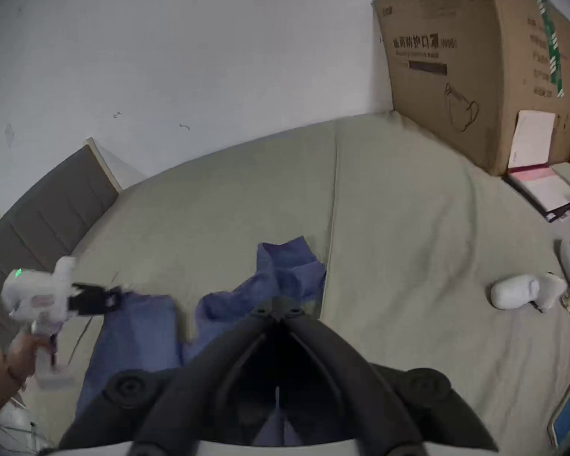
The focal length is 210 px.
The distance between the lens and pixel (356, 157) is 20 inches.
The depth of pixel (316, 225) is 14 inches.
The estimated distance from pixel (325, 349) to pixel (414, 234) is 11 inches.
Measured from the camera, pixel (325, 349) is 3 inches away.
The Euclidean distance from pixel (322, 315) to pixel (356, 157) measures 16 inches.
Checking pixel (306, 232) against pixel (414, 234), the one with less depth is pixel (414, 234).
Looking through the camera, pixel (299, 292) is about 11 inches away.
